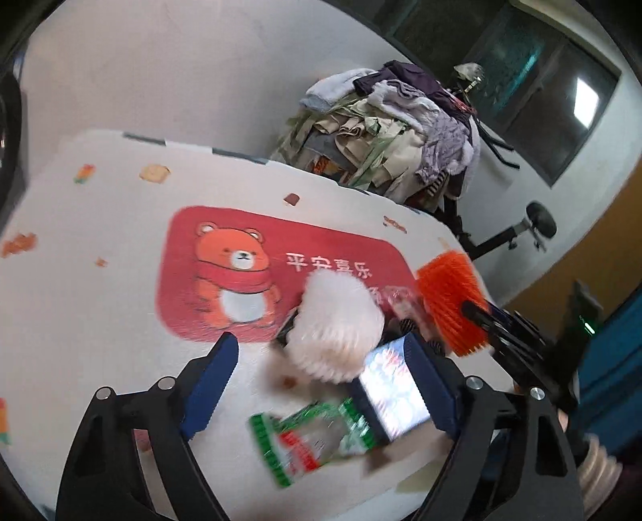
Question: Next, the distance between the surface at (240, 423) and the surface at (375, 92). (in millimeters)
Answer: about 934 millimeters

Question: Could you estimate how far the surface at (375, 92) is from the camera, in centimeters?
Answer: about 69 centimeters

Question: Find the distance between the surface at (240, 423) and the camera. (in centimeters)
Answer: about 16 centimeters

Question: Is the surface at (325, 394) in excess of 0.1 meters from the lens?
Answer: yes

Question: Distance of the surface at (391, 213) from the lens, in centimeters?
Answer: about 54 centimeters

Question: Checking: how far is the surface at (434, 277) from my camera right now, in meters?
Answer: about 0.26 meters

